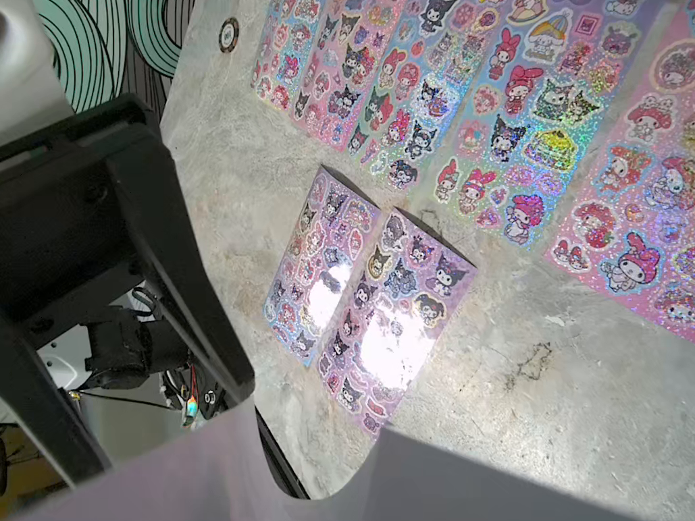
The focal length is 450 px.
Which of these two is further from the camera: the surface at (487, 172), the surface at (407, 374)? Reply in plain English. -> The surface at (407, 374), it's more distant.
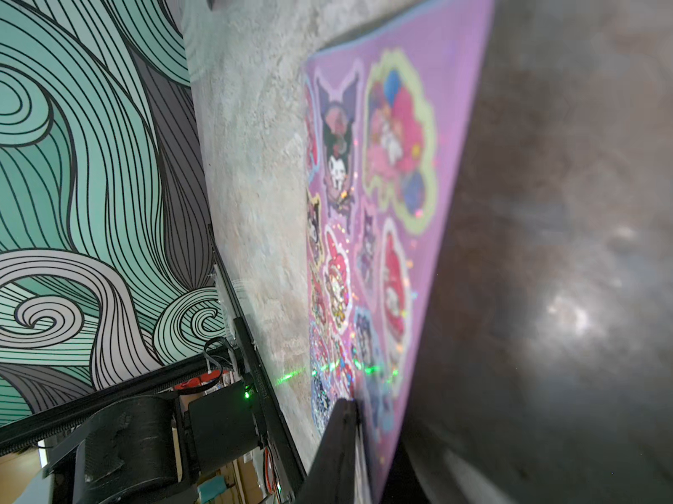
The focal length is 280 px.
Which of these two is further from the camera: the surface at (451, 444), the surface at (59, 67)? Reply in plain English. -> The surface at (59, 67), it's more distant.
